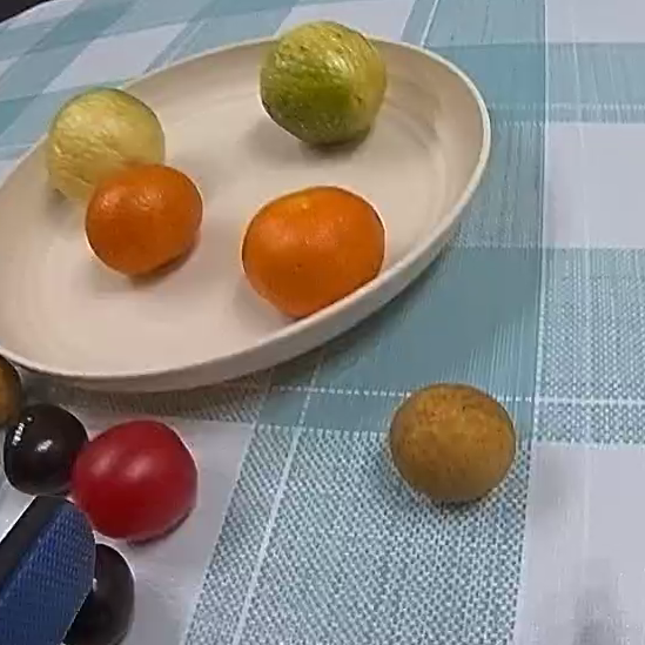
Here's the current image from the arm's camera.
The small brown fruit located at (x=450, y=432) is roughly 1.1 inches across.
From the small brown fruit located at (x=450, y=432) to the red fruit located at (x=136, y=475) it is 2.9 inches.
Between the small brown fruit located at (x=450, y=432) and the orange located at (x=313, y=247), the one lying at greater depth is the orange.
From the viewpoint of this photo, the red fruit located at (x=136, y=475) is 6.3 inches away.
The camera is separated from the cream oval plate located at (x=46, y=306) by 9.5 inches.
